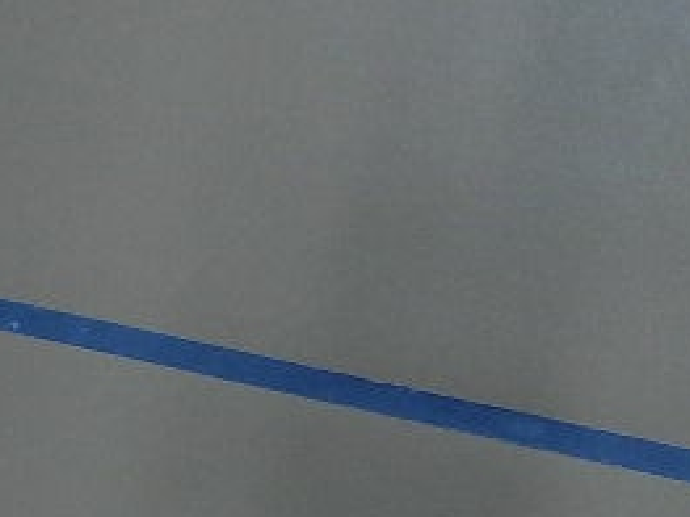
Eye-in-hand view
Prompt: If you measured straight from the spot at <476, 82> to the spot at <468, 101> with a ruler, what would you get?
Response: Around 0.6 cm.

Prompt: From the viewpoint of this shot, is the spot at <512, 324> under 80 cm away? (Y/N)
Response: Y

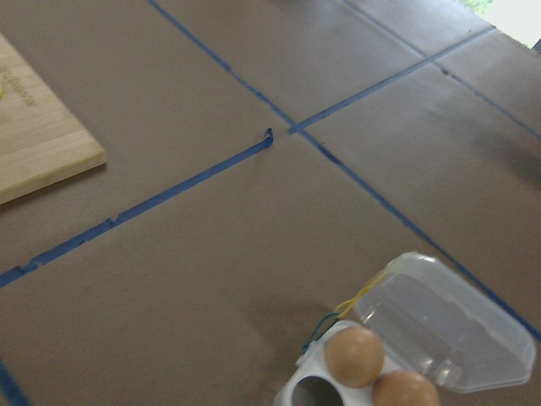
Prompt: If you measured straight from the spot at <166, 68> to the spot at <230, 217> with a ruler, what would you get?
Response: Around 25.5 cm.

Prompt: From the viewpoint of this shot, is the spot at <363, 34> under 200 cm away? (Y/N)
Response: Y

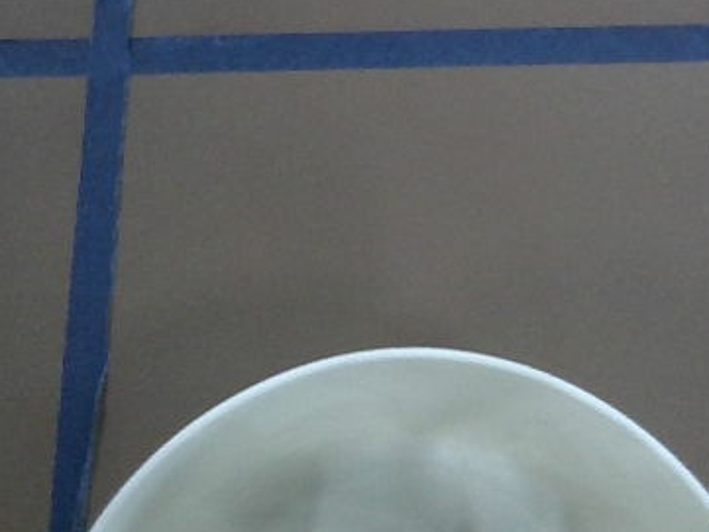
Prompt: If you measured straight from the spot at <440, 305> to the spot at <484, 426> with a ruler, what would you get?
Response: Around 3.7 cm.

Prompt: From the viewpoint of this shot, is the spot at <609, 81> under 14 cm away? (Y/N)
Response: N

